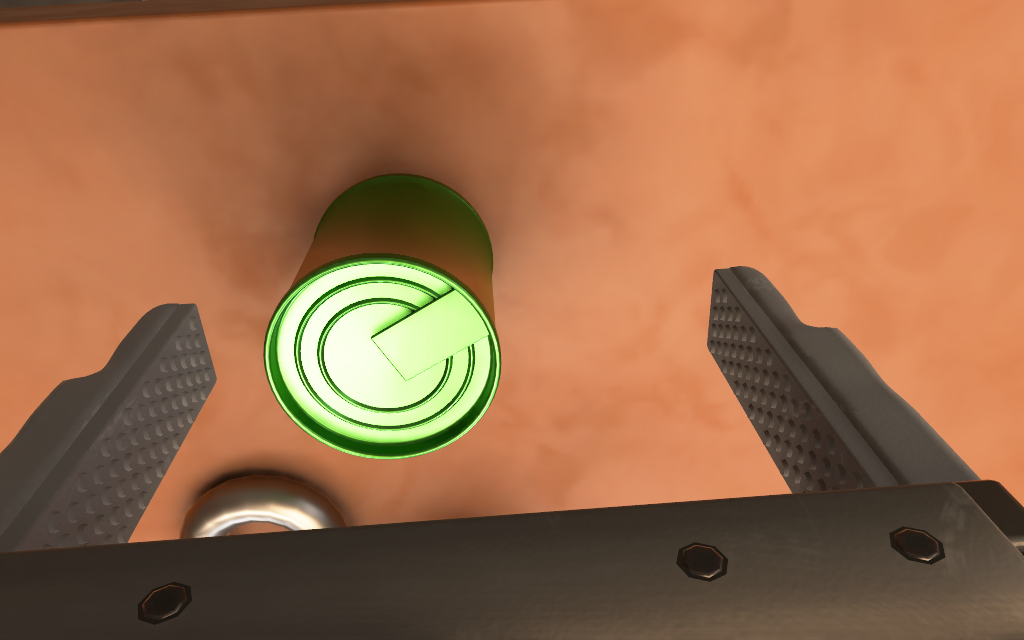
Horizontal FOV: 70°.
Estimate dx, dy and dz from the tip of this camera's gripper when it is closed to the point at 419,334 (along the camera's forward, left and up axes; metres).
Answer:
(0.003, 0.010, -0.002)

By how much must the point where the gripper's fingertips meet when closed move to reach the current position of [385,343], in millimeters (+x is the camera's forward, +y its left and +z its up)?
(3, 17, -4)

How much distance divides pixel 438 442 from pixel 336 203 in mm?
76

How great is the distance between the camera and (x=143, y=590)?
70 mm

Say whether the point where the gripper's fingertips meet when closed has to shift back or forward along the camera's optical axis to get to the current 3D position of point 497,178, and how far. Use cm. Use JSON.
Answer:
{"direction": "forward", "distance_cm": 4.8}

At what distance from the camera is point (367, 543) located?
7.4cm

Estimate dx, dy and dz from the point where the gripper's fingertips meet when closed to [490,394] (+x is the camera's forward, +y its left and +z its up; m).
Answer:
(0.009, -0.006, -0.016)

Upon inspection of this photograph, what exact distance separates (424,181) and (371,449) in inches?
3.01

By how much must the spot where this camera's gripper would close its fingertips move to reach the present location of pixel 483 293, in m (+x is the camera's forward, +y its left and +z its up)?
(0.011, -0.005, 0.007)

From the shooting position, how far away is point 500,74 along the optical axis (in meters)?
0.199

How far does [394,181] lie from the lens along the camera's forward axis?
20.5 cm

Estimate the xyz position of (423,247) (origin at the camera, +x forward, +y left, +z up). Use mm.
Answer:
(167, 20, 16)

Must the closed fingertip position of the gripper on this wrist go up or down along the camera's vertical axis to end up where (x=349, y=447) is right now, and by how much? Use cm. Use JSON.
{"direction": "down", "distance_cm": 3.0}

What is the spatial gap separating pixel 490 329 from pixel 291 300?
0.143 ft

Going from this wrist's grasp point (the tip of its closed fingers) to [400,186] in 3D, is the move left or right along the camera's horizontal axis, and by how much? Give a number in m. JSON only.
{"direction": "left", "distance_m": 0.019}

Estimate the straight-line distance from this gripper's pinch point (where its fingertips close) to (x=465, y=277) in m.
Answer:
0.012

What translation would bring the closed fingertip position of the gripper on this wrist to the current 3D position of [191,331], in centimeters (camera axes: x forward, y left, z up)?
(-1.0, 5.5, -0.1)

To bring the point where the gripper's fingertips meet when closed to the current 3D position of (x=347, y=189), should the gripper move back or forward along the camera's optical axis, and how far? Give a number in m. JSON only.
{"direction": "forward", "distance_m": 0.046}

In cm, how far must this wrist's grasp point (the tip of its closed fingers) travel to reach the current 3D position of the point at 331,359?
3.2

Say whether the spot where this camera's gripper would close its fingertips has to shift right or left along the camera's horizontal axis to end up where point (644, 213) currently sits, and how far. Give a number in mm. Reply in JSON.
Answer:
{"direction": "right", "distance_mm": 51}
